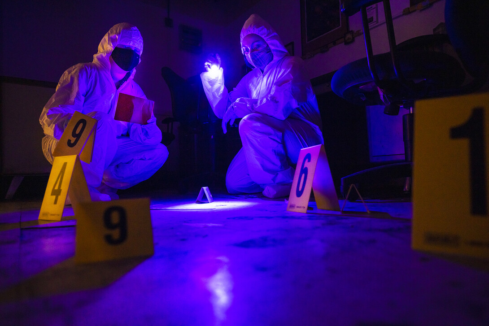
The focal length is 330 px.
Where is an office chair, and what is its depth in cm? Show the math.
Location: (191, 128)
Opposite edges: (171, 69), (199, 189)
Size in pixels = √((199 − 171)² + (189 − 69)²) = 123 px
True size ≈ 90.3 cm
Distance = focal length × true size ÷ size in pixels = 330 × 90.3 ÷ 123 = 242.3 cm
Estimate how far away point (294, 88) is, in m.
1.626
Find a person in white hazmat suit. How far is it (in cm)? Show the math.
Location: (265, 112)
Opposite edges: (257, 15), (272, 197)
Size in pixels = √((272 − 257)² + (197 − 15)²) = 183 px
True size ≈ 96.6 cm
Distance = focal length × true size ÷ size in pixels = 330 × 96.6 ÷ 183 = 174.2 cm
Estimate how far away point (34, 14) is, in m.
2.798
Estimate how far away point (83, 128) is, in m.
1.266
